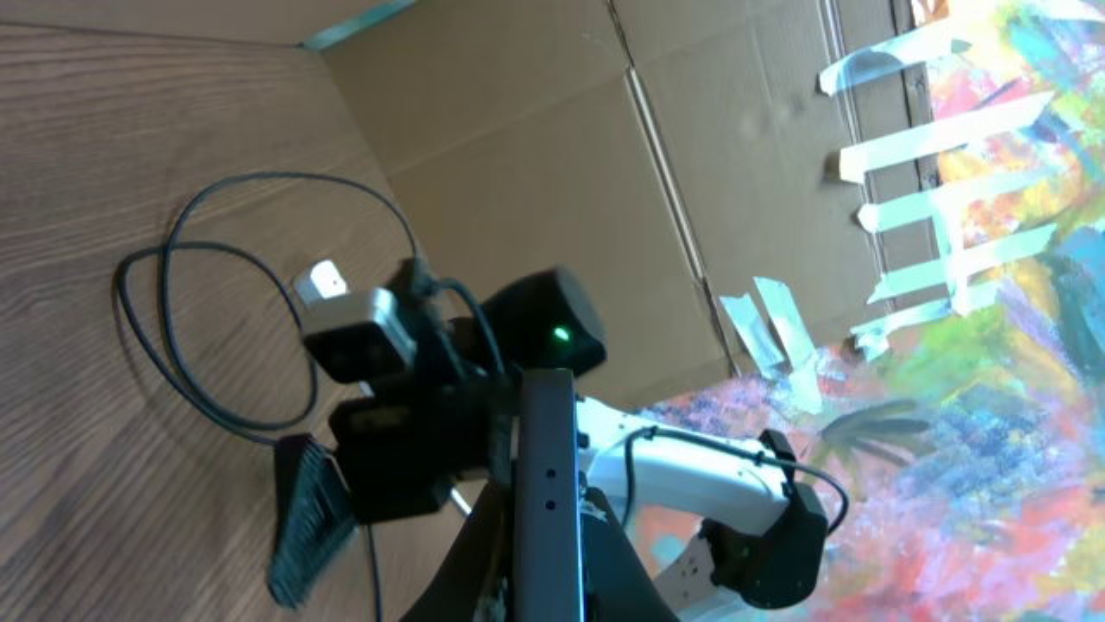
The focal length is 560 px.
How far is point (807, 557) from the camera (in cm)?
44.9
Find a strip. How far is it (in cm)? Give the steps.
Location: (929, 139)
Edges: (839, 169), (1043, 110)
Size in pixels = sqrt((1043 - 839)^2 + (169 - 110)^2) = 212 px
True size ≈ 32.3 cm
Depth = focal length * true size / size in pixels = 560 * 32.3 / 212 = 85.3 cm
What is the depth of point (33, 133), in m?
0.379
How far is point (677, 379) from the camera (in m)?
1.103
